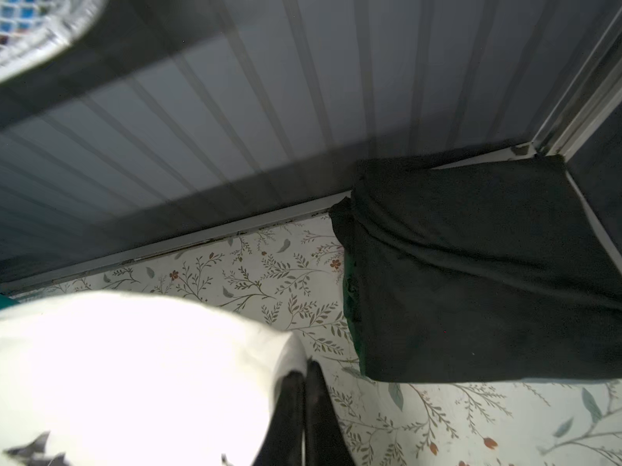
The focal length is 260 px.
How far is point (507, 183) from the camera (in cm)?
29.8
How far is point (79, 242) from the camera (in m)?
0.53
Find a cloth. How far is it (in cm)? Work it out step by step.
Location: (493, 293)
Endpoints: (484, 163), (496, 380)
Span in pixels = √((496 − 484)² + (380 − 163)²) = 217 px
Physical span ≈ 22.0 cm
Depth = focal length × physical span ÷ span in pixels = 260 × 22.0 ÷ 217 = 26.4 cm
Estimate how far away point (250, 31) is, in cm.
23.0
